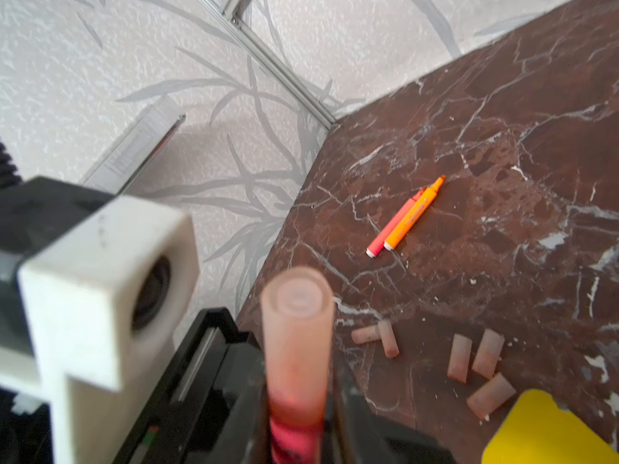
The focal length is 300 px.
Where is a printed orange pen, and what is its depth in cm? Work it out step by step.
Position in the image: (430, 192)
Endpoints: (386, 248), (444, 175)
Size in the image = √((444 - 386)² + (248 - 175)²) = 93 px
Real size ≈ 12.5 cm
Depth = focal length · real size / size in the image = 300 · 12.5 / 93 = 40.3 cm
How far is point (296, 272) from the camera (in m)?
0.064
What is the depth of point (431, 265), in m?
0.362
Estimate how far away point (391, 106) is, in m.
0.655
